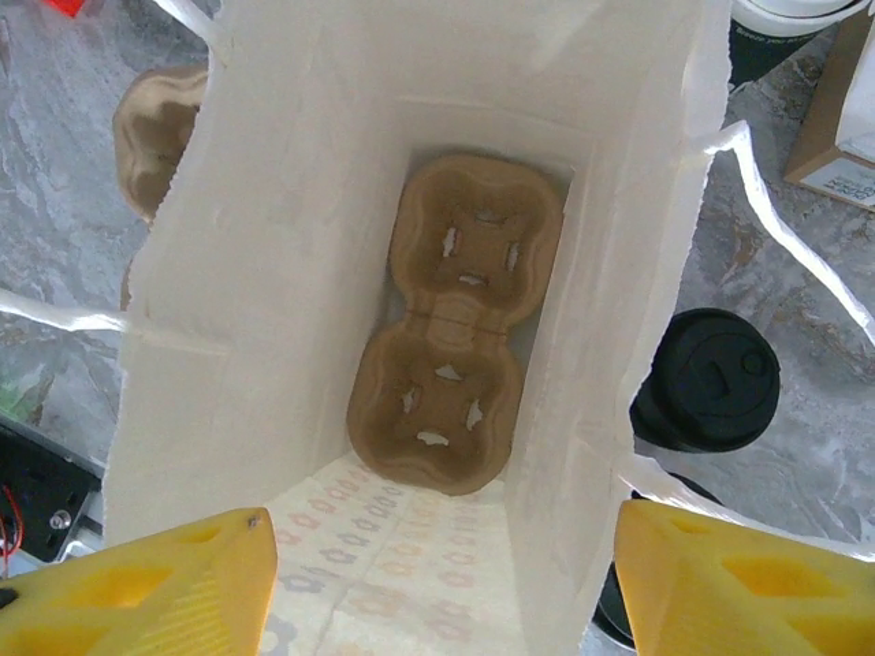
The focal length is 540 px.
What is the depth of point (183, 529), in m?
0.081
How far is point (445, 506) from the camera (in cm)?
30.1
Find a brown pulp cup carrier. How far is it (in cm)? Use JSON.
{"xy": [479, 224], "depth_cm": 38.6}
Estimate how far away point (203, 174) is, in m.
0.138
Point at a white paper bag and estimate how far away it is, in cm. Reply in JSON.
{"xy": [260, 283], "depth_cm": 18.6}
